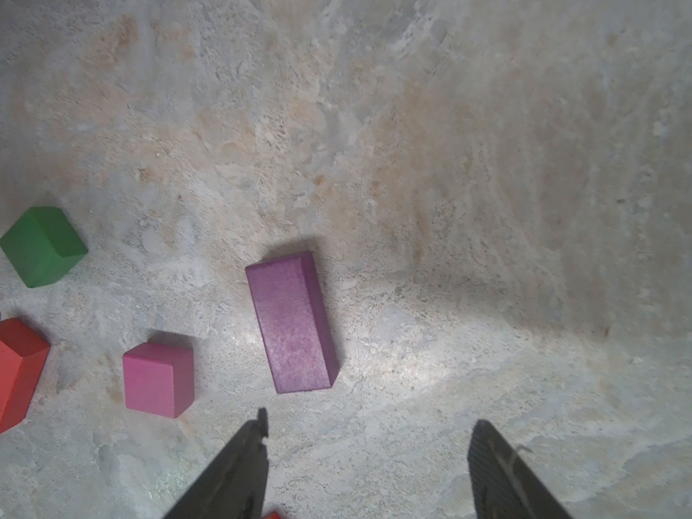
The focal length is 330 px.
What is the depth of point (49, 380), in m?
0.21
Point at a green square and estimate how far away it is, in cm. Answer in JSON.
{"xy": [43, 247], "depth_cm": 17.5}
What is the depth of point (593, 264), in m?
0.14
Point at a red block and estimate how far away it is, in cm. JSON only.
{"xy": [14, 350], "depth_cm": 18.9}
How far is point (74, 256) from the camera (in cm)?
18.1
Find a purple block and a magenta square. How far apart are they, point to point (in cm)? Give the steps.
Purple block: at (282, 280), depth ≈ 15.0 cm
Magenta square: at (158, 366), depth ≈ 16.9 cm
Difference in the image plane ≈ 8.1 cm
Depth difference = 16.9 - 15.0 = 1.9 cm
Total distance = sqrt(difference in the image plane^2 + depth difference^2) = sqrt(8.1^2 + 1.9^2) = 8.3 cm
